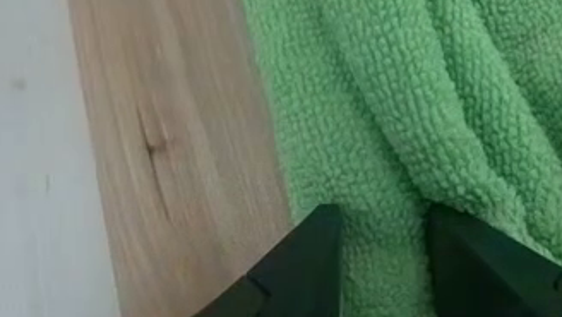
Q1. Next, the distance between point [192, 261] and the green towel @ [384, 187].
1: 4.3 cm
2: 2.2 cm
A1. 1

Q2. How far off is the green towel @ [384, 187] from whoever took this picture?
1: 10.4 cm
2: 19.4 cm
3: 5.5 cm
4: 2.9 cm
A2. 1

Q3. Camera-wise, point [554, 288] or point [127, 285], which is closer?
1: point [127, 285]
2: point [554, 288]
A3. 2

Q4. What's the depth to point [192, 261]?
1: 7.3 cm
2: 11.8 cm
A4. 2

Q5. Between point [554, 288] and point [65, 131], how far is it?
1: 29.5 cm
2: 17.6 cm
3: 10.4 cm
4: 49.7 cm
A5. 3

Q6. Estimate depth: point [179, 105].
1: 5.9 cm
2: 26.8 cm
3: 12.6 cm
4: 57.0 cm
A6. 3

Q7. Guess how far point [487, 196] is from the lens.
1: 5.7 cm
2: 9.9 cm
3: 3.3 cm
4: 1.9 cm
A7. 2

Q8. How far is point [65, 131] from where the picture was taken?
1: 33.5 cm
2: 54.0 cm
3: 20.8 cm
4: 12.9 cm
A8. 4

